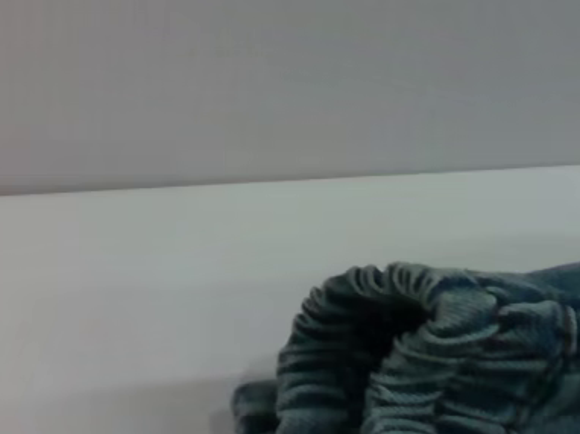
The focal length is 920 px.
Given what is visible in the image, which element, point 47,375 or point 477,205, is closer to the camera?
point 47,375

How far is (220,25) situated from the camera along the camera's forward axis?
0.298 metres

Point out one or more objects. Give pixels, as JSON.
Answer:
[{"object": "gathered waistband", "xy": [424, 349]}]

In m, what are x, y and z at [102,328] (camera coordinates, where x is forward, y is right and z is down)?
(0.281, -0.057, 0.034)

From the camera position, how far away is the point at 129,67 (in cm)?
29.9

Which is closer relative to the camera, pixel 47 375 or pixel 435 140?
pixel 47 375

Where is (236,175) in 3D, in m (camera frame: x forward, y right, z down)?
(0.341, -0.020, -0.015)

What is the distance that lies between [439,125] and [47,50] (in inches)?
5.88

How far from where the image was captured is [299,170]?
349mm

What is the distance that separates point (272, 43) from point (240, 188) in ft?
0.194

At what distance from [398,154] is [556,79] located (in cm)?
6.5

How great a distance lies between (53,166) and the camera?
31.6 centimetres

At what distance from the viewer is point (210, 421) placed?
26.4cm

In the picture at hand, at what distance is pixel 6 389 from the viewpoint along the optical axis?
10.24 inches

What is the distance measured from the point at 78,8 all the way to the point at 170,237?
0.082m

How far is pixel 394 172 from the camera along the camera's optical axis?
36.4cm

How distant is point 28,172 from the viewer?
0.314m

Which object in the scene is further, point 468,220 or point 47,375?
point 468,220
